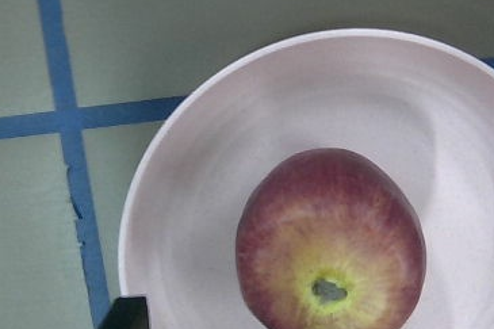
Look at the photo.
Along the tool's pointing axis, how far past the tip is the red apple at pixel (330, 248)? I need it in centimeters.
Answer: Only counting the approach direction, the red apple at pixel (330, 248) is forward of the fingertip plane by 5.7 cm.
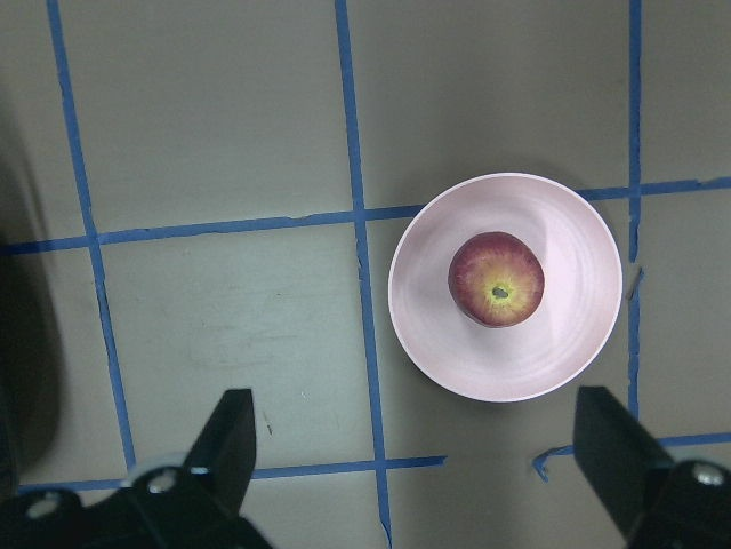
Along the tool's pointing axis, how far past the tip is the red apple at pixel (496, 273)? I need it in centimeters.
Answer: Only counting the approach direction, the red apple at pixel (496, 273) is forward of the fingertip plane by 25.1 cm.
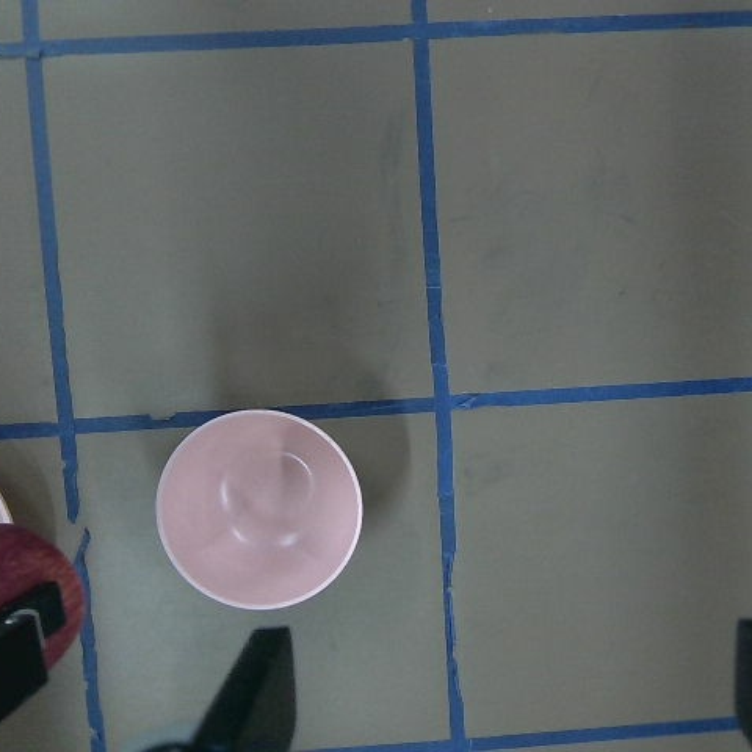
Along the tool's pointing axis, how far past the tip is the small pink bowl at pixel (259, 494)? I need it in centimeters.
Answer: Only counting the approach direction, the small pink bowl at pixel (259, 494) is forward of the fingertip plane by 31.8 cm.
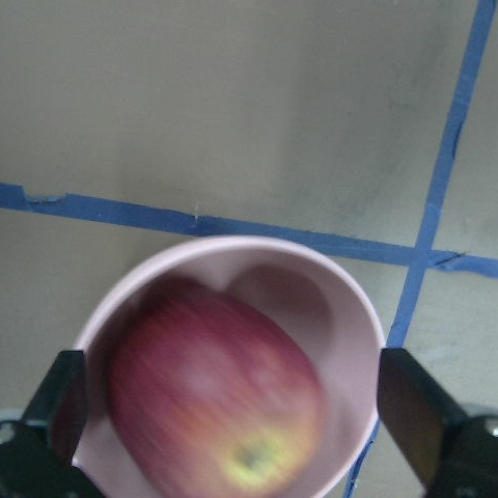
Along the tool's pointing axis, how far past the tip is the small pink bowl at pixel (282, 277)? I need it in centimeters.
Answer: Only counting the approach direction, the small pink bowl at pixel (282, 277) is forward of the fingertip plane by 5.1 cm.
